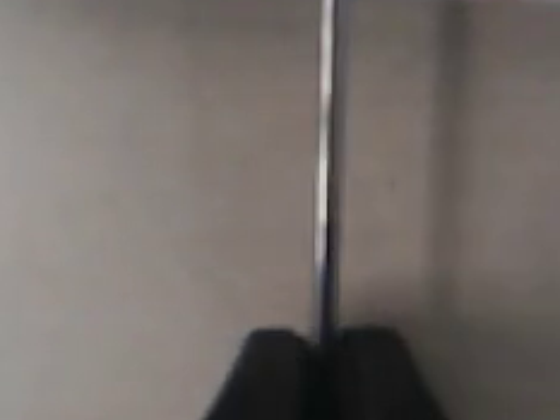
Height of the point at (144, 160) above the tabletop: 0.0 cm
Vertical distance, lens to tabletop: 12.6 cm
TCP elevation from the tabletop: 1.6 cm
